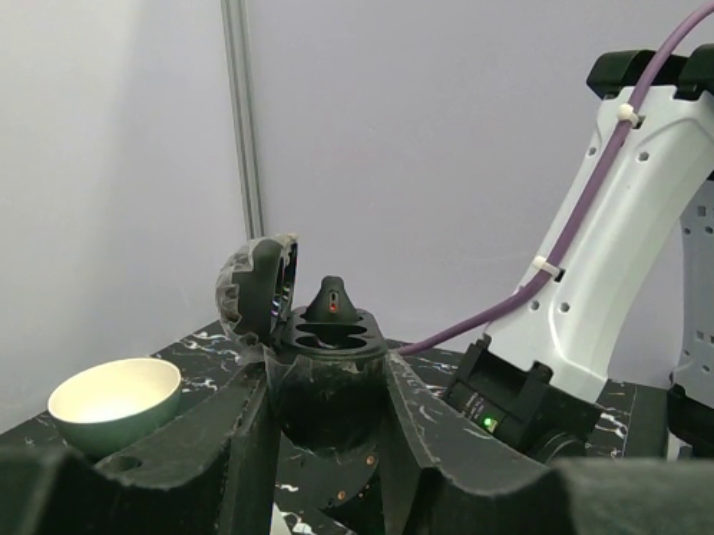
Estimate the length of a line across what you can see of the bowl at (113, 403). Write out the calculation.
True size ≈ 15.0 cm
Edge pixels: (59, 431), (179, 371)
Size in the image = √((179 - 59)² + (431 - 371)²) = 134 px
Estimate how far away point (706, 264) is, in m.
0.392
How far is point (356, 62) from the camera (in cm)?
88.5
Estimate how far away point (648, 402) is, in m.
0.730
